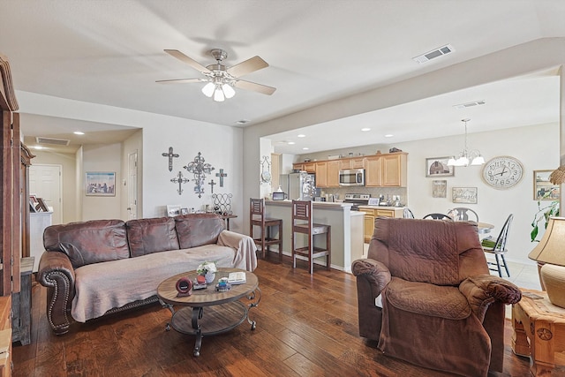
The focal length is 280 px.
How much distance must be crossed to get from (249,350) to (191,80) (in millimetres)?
2418

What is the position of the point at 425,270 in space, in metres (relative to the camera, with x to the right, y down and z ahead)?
(1.21, 0.69, 2.40)

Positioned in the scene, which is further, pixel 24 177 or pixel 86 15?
pixel 24 177

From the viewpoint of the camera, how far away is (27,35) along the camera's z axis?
2340 millimetres

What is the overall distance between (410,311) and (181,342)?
1861 millimetres

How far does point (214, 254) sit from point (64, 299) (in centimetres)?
154

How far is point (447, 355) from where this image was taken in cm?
194

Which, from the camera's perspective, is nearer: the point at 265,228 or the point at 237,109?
the point at 237,109

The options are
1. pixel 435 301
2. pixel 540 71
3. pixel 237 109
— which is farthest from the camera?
pixel 237 109

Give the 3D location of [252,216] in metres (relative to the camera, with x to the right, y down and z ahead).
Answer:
(-0.56, 0.53, 5.34)

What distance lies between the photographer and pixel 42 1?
75.8 inches

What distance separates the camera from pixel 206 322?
8.32 ft

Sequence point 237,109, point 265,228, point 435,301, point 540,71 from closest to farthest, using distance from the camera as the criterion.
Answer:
point 435,301 < point 540,71 < point 237,109 < point 265,228

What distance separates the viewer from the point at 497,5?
1.98 m

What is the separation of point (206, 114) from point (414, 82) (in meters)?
3.25

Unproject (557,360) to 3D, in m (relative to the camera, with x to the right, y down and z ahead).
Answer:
(2.04, 1.28, 2.10)

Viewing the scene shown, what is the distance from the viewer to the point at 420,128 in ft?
16.8

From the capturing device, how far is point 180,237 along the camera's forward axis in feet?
12.9

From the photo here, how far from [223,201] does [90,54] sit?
11.3ft

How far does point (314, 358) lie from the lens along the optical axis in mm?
2152

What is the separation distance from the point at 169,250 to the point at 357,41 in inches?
129

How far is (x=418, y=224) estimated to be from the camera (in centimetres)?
256
